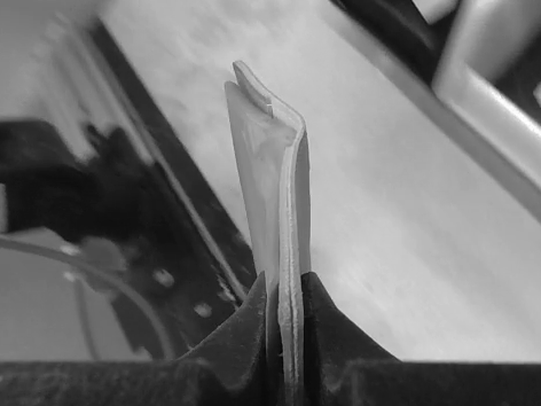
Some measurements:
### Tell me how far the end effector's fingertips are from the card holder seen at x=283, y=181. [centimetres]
4.5 cm.

